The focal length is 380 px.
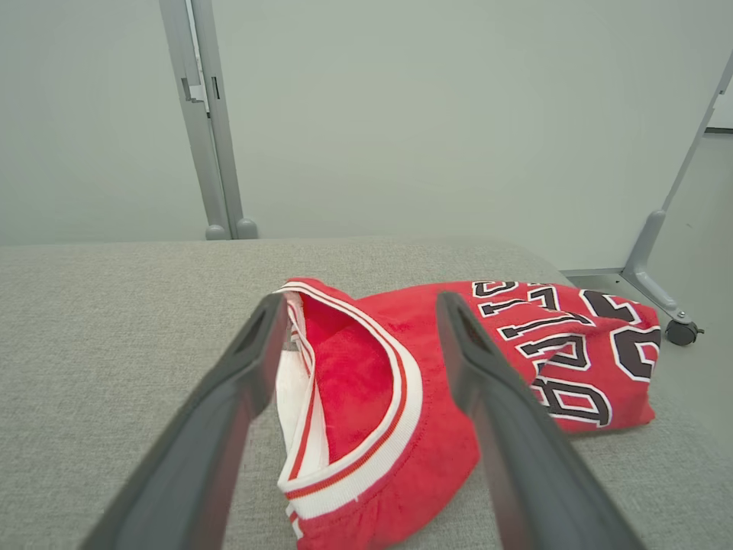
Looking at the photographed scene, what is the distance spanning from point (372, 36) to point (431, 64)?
105 millimetres

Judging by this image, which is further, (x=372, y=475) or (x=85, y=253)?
(x=85, y=253)

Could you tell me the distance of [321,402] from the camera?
0.714 feet

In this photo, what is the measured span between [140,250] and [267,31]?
40.4 centimetres

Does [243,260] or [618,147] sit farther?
[618,147]

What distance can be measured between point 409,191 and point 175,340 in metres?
0.56

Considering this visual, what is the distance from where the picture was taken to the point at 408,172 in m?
0.72

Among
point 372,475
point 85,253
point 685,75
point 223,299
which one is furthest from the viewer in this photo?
point 685,75

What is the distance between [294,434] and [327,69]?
585mm

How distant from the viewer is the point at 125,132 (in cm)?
60.6

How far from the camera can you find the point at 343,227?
2.523 ft

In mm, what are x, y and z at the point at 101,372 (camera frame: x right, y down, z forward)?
(-178, 66, 242)

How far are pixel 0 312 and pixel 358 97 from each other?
0.56 meters

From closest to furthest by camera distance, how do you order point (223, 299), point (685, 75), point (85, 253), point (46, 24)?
point (223, 299) → point (85, 253) → point (46, 24) → point (685, 75)

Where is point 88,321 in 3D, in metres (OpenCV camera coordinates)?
(-0.216, 0.037, 0.281)

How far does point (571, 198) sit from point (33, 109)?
0.99 meters

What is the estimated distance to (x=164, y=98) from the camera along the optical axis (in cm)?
58.8

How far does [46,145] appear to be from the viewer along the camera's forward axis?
1.959 ft

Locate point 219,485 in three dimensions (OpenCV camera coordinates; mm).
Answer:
(-25, 35, 62)

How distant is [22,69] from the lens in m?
0.53

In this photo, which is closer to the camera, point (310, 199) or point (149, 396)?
point (149, 396)

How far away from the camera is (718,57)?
66.3 centimetres

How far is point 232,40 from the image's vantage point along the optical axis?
1.863 ft
